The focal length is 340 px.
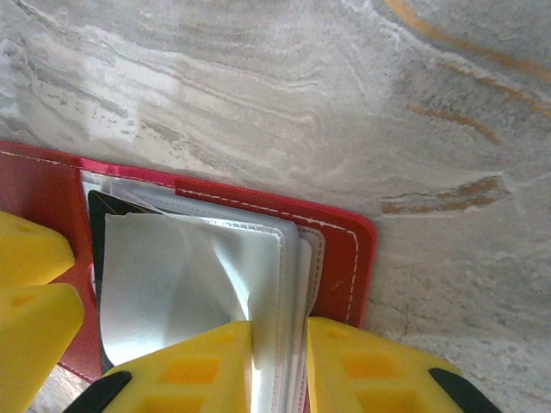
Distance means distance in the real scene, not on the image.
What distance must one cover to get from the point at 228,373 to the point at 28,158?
0.12 meters

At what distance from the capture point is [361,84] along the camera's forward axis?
0.228 feet

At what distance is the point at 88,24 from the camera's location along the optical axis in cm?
9.5

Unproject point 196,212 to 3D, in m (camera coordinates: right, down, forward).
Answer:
(-0.022, 0.001, 0.091)

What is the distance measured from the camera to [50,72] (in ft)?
0.36

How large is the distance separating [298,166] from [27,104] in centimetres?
10.5

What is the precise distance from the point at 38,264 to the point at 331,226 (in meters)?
0.11

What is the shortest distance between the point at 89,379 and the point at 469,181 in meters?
0.17

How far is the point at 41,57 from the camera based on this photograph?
0.354ft

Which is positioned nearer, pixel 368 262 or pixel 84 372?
pixel 368 262

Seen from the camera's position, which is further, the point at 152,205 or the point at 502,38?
the point at 152,205

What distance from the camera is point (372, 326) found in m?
0.09

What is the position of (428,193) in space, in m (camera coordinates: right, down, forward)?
(0.032, -0.003, 0.071)

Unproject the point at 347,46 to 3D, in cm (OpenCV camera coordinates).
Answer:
(1.4, -3.3, 6.8)

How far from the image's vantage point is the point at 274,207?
0.286 feet

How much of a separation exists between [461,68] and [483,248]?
0.04m

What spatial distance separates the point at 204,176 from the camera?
9.6 centimetres

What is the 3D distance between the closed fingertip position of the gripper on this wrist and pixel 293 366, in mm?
11

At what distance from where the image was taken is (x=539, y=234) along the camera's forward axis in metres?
0.07

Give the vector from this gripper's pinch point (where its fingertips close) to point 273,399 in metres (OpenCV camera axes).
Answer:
(-0.002, 0.022, 0.006)

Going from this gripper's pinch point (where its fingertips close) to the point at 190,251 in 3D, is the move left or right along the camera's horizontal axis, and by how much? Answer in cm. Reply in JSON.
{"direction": "left", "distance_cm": 2.5}

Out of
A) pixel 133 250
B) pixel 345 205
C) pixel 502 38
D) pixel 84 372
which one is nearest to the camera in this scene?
pixel 502 38

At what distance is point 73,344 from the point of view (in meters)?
0.15

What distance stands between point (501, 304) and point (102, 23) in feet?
0.40

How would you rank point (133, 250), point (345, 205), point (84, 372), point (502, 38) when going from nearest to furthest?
1. point (502, 38)
2. point (345, 205)
3. point (133, 250)
4. point (84, 372)

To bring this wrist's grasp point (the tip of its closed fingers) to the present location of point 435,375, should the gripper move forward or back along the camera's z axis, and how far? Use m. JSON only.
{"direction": "back", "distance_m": 0.033}
